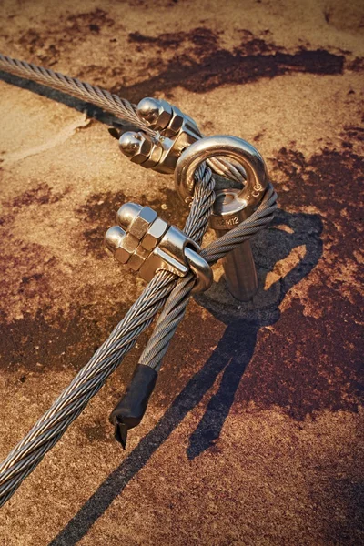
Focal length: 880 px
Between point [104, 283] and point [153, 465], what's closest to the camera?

point [153, 465]

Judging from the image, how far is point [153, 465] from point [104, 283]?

approximately 0.117 meters

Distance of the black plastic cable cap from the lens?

approximately 0.384 meters

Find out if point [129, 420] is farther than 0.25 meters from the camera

yes

